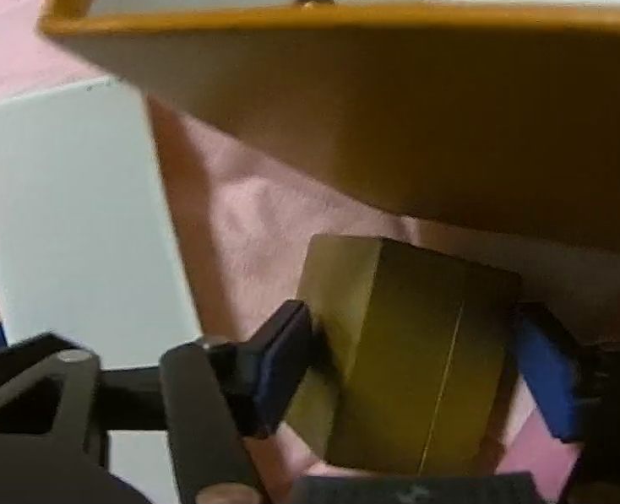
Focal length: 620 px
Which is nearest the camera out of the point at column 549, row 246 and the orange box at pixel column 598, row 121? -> The orange box at pixel column 598, row 121
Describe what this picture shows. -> A gripper with dark fingers and blue pads is around a yellowish-brown box on pink fabric, with a pale flat object to the left and a white-and-orange container above.
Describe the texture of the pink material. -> Soft and slightly wrinkled
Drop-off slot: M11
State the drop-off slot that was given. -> M11
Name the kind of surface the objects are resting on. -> Pink cloth
